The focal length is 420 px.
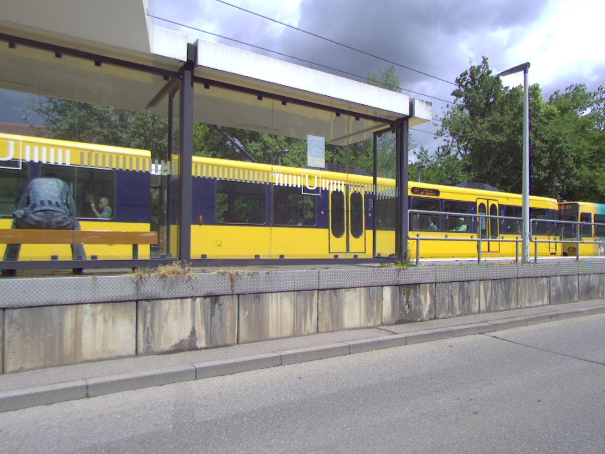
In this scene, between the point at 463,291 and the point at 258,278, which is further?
the point at 463,291

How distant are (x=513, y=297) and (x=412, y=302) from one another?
288cm

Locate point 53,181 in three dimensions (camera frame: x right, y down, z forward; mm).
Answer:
(-2736, -482, 4543)

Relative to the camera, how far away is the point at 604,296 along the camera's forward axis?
392 inches

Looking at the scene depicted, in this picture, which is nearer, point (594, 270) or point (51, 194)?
point (51, 194)

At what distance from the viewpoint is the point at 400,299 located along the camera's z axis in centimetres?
669

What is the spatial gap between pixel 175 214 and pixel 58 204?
1221 millimetres

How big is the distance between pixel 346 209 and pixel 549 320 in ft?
22.2

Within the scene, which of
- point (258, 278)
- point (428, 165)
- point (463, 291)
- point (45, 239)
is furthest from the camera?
point (428, 165)

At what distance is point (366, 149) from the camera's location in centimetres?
2732

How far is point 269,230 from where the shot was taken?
11692 millimetres

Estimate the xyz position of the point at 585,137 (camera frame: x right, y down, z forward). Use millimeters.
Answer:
(21264, -6427, 32864)

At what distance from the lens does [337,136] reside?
27.9 ft

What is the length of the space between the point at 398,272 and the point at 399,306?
1.80ft

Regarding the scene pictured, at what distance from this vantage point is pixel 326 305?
5.88 meters

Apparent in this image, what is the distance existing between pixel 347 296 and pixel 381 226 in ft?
27.1

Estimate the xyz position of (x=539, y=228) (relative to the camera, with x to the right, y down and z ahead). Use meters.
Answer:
(10.67, 0.07, 19.58)

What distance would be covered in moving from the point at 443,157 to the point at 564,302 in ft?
59.2

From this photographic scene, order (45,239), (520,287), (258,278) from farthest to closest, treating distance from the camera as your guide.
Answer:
1. (520,287)
2. (258,278)
3. (45,239)

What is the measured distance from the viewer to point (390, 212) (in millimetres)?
6848

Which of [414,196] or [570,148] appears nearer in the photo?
[414,196]

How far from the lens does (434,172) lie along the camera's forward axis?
25.6 m

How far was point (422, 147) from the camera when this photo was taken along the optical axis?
26996mm
